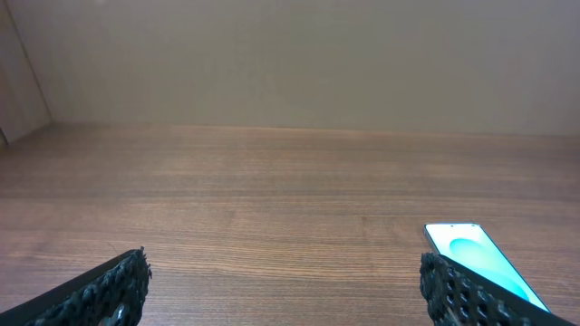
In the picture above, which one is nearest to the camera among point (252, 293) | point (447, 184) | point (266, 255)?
point (252, 293)

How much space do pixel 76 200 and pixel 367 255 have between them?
1.274ft

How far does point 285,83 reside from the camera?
1.863ft

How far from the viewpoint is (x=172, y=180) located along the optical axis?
1.458 ft

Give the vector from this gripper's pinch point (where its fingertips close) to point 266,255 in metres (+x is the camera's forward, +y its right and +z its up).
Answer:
(0.224, -0.025, -0.066)

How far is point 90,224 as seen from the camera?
0.358 metres

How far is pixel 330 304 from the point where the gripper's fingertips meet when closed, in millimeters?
201

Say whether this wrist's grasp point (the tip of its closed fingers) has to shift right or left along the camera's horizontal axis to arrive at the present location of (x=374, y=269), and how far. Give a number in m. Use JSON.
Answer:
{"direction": "right", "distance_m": 0.088}

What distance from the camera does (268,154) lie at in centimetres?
52.0

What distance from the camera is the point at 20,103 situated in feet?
1.840

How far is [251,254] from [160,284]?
9.3 cm

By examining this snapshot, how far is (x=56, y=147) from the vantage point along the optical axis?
0.534 metres

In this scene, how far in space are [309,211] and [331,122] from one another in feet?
0.885

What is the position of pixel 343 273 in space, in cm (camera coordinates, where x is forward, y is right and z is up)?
(29.9, 5.3, -11.2)

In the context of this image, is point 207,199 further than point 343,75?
No

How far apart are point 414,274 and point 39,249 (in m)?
0.406

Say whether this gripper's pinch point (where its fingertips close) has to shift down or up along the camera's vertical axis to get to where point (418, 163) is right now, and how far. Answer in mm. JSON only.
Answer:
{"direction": "up", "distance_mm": 34}

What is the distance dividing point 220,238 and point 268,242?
0.056m

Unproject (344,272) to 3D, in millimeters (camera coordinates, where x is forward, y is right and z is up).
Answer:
(301, 55, -111)

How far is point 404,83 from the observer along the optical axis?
560 millimetres

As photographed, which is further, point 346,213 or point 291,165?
point 291,165

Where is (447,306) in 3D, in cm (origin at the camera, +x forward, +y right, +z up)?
(8.5, 4.6, -4.2)

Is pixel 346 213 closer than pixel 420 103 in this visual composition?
Yes

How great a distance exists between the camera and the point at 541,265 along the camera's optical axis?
1.020ft

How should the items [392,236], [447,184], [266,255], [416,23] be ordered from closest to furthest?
[266,255]
[392,236]
[447,184]
[416,23]

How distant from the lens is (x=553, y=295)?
279 millimetres

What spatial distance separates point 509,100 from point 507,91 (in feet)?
0.068
